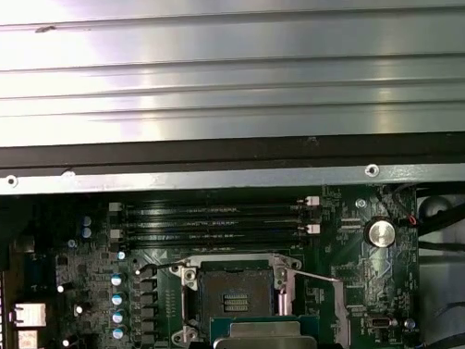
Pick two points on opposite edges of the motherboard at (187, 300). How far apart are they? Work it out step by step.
Real span ≈ 28.3 cm
Edges: (44, 308), (417, 288)
Span in pixels = √((417 - 44)² + (308 - 288)²) = 374 px
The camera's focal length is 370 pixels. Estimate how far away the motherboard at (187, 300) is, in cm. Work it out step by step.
Depth = focal length · real span / span in pixels = 370 · 28.3 / 374 = 28.0 cm
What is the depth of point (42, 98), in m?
0.314
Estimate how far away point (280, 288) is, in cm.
28.1
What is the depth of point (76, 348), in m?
0.284
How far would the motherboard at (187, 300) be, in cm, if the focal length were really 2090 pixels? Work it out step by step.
Depth = focal length · real span / span in pixels = 2090 · 28.3 / 374 = 158.1 cm
